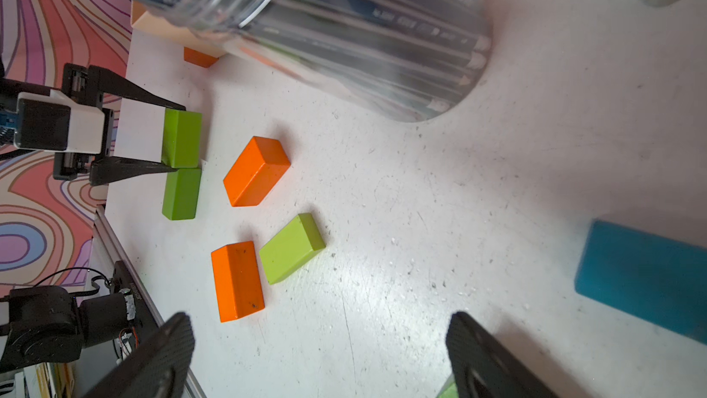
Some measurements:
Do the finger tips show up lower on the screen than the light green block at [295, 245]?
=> Yes.
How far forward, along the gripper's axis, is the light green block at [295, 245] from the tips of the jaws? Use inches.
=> Around 4.5 in to go.
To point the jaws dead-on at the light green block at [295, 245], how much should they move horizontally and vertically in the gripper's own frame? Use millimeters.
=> The gripper should go 24 mm left and 67 mm down.
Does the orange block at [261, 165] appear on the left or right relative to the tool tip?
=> The orange block at [261, 165]? left.
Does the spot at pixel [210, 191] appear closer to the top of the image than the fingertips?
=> Yes.
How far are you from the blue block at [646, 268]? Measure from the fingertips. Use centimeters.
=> About 12.3 cm straight-line.
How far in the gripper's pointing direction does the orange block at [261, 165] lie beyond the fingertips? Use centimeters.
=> Looks like 14.9 cm.
